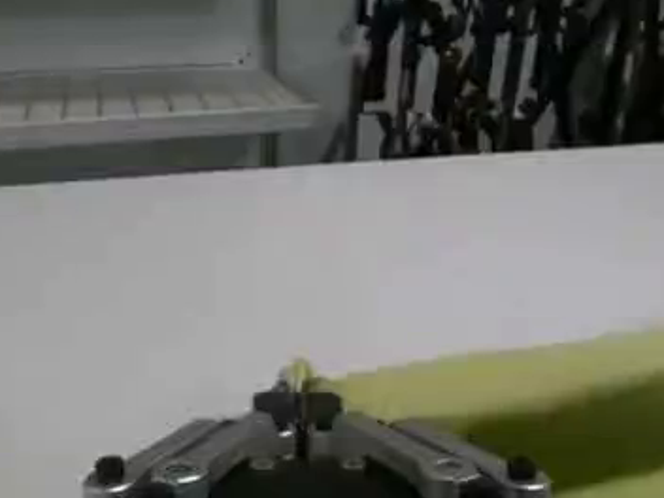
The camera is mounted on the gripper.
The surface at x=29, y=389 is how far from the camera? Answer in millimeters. About 279 mm.
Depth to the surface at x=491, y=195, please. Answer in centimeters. About 54.5 cm.
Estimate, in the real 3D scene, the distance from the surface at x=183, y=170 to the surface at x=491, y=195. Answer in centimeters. About 93.2 cm.
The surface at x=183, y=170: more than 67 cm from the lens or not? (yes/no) Yes.
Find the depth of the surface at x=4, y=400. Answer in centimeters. About 27.0 cm.
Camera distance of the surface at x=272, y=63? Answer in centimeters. About 130.8 cm.
